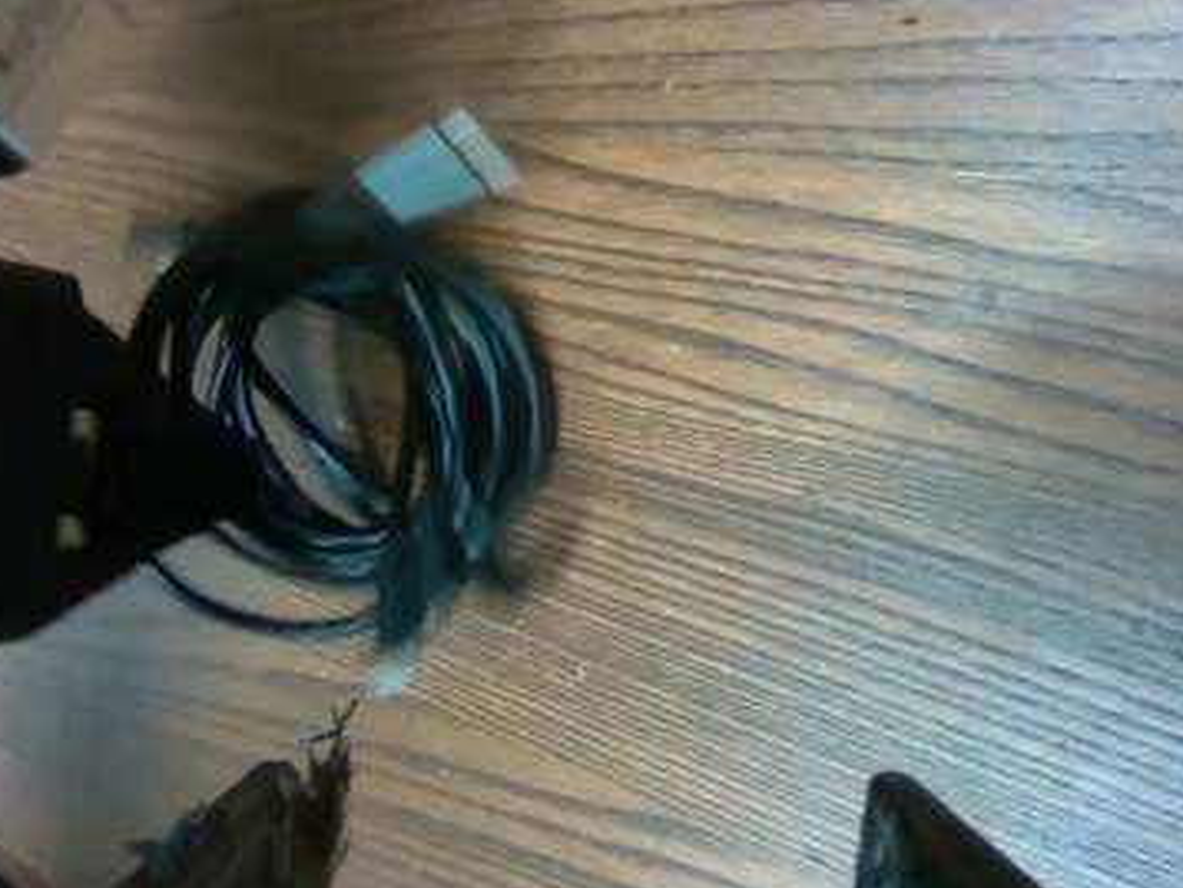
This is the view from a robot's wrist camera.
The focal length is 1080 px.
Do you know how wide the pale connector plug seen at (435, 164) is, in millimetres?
About 22 millimetres, judging by the image.
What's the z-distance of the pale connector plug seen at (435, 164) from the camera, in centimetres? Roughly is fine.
It's roughly 26 centimetres from the lens.
